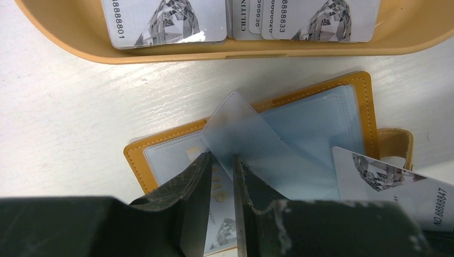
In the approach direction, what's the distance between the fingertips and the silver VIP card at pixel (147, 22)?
0.9 inches.

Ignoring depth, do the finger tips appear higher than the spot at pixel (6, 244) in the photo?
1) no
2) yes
2

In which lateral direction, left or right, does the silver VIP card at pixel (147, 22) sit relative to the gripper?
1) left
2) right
1

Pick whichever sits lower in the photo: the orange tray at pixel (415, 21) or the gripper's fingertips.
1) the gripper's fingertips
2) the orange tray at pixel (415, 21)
1

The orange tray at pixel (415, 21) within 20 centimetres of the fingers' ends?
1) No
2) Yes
2

